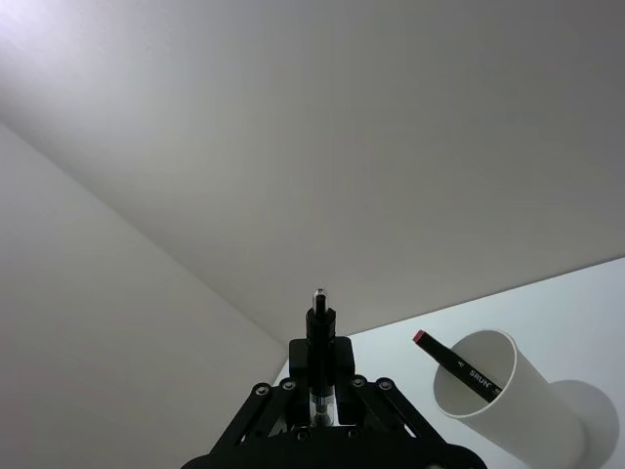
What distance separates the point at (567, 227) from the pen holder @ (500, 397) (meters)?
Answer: 0.254
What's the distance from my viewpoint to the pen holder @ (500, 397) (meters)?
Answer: 0.291
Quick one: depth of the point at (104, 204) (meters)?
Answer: 0.949
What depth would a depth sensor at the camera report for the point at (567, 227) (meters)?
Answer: 0.443
